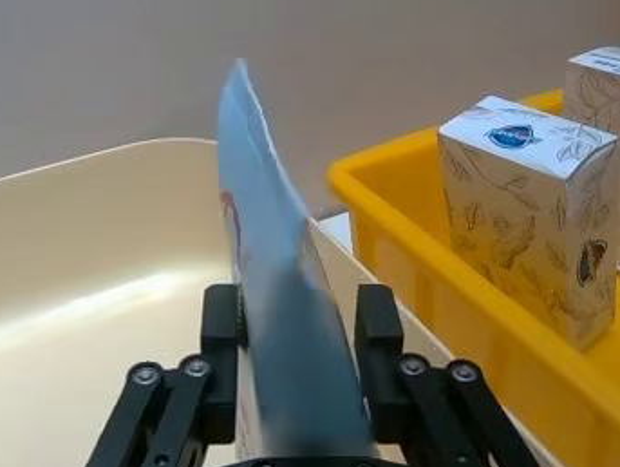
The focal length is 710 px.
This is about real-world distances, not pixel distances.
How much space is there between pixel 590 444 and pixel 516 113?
12.7 cm

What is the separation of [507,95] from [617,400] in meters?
0.29

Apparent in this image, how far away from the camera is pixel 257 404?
15.7 cm

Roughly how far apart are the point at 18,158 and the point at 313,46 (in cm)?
16.5

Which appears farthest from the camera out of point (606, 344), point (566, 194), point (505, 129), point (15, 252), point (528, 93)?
point (528, 93)

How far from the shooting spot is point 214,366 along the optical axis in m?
0.16

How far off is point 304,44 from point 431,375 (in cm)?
25.8

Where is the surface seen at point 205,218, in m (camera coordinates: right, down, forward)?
(-0.056, -0.008, 0.376)

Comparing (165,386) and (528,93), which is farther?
(528,93)

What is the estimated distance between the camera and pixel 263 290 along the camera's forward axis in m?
0.16

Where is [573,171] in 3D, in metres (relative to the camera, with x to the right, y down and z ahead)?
(0.092, -0.022, 0.251)

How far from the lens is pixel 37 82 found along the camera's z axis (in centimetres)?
32.8

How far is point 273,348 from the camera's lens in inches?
6.23

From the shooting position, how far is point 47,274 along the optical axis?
36.1cm

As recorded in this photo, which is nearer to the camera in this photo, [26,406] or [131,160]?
[26,406]

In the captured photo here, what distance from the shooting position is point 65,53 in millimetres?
327

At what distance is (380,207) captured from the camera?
30.3 cm

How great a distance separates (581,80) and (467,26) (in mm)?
108

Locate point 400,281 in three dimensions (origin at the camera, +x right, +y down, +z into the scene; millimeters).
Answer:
(38, 20, 309)

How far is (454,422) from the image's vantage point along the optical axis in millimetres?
154

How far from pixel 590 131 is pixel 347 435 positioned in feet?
0.55

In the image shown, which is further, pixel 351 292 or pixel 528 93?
pixel 528 93

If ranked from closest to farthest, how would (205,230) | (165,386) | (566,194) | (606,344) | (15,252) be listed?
(165,386) < (566,194) < (606,344) < (15,252) < (205,230)
